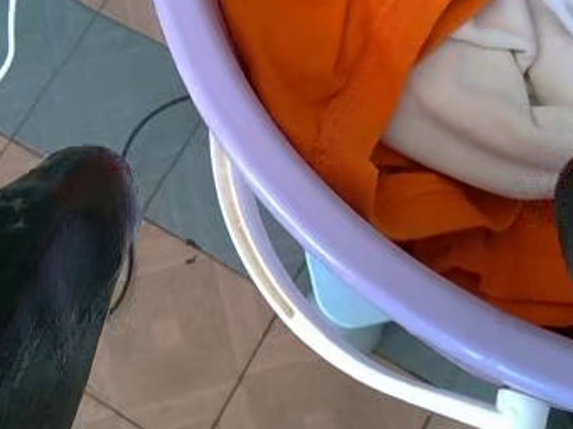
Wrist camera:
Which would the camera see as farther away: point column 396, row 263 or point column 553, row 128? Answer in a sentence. Out of point column 396, row 263 and point column 553, row 128, the one further from the camera is point column 553, row 128.
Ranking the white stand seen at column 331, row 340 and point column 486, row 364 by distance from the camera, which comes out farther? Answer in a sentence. Given the white stand seen at column 331, row 340 and point column 486, row 364, the farther one from the lens is the white stand seen at column 331, row 340.
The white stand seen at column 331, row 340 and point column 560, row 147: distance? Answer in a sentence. A straight line from the white stand seen at column 331, row 340 to point column 560, row 147 would be 97 mm long.
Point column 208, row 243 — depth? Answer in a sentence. The estimated depth of point column 208, row 243 from the camera is 787 mm.
